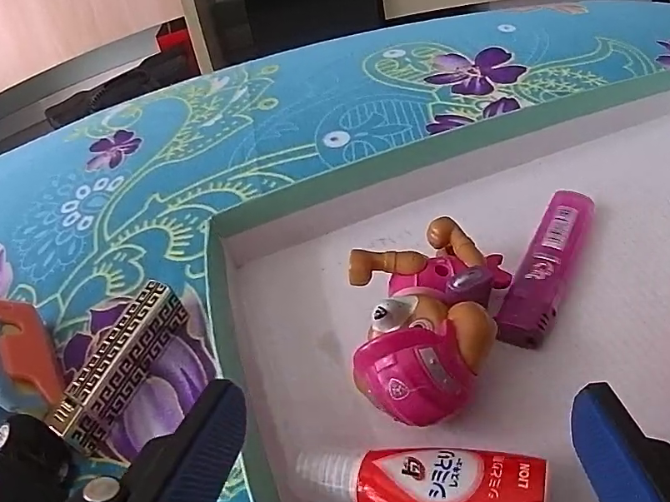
Which way in the image would the patterned gold-black bar need to slide to cover the pink pup toy, right or left?
=> right
With 12 o'clock as straight ahead, which is closer to the direction of the orange-and-blue cutter for a viewer in front of the camera looking back at it: 9 o'clock or 3 o'clock?
=> 3 o'clock
For someone looking through this camera's viewfinder, is the orange-and-blue cutter on their left or right?
=> left
If a second camera were placed far out along the first camera's view direction, facing back at it, which object would it see as closer, the magenta lighter or the red bottle at (445, 484)?
=> the magenta lighter
From the camera's view, the space between the magenta lighter and the pink pup toy lies on which side of the pink pup toy, left or right?
=> right
Should a gripper that must stay clear of the patterned gold-black bar avoid moving left from the red bottle at (445, 484), as seen by the camera?
=> yes
